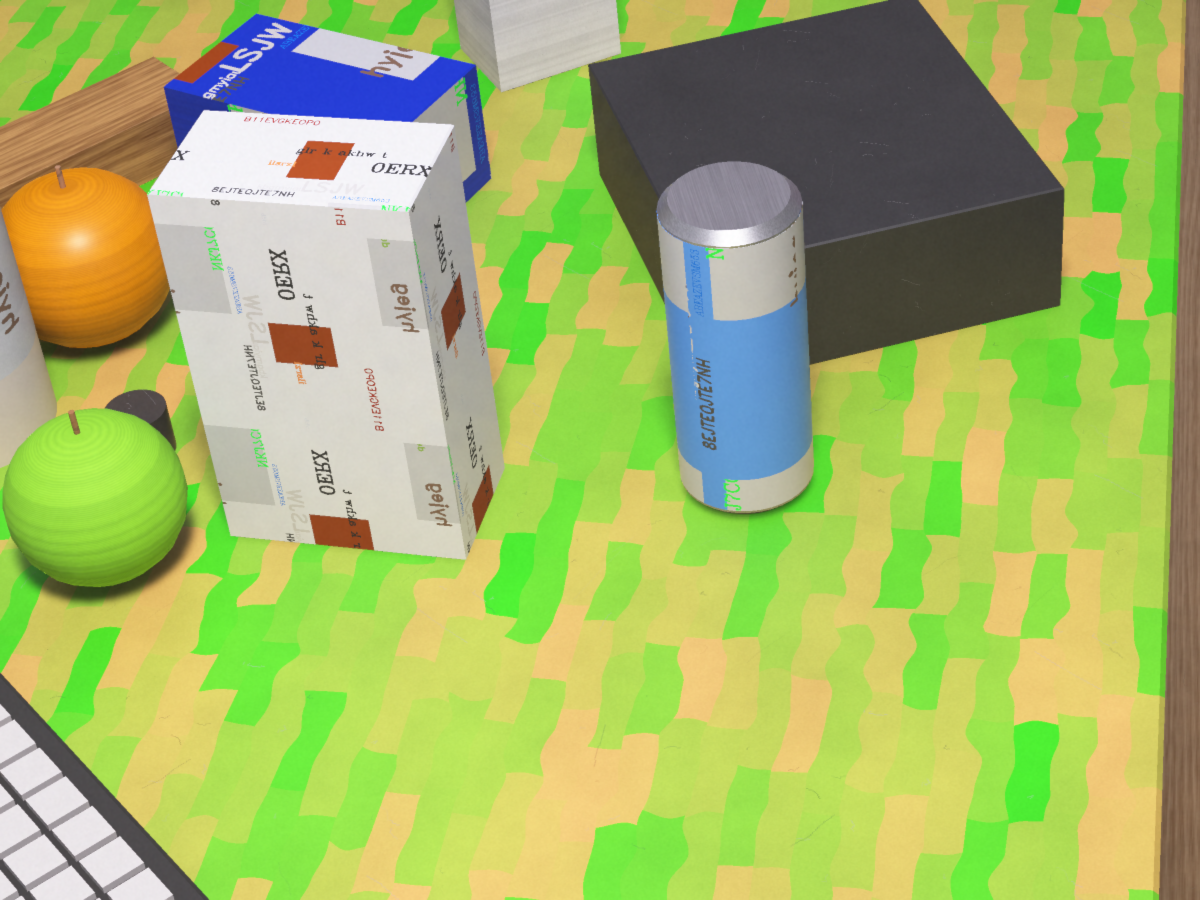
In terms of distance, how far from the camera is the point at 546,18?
1.211 m

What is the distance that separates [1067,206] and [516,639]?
1.158 ft

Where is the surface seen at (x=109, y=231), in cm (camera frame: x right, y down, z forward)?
(-20.8, -9.2, 104.4)

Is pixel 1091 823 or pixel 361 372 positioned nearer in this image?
pixel 1091 823

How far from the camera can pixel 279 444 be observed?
3.086 feet

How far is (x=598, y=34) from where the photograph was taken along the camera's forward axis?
1230 mm

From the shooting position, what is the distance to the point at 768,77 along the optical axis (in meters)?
1.097

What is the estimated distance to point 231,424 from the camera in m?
0.940

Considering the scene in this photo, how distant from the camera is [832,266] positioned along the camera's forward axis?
3.293 ft

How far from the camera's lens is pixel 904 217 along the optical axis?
1.004 m

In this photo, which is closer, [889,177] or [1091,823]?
[1091,823]

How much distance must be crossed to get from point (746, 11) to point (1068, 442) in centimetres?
37.8

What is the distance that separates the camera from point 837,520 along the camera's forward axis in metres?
0.956

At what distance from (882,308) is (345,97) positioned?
267mm

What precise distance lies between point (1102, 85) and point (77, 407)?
1.658 ft

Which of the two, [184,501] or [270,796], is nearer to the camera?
[270,796]

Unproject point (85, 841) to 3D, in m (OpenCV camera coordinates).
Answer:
(-0.175, 0.133, 0.838)

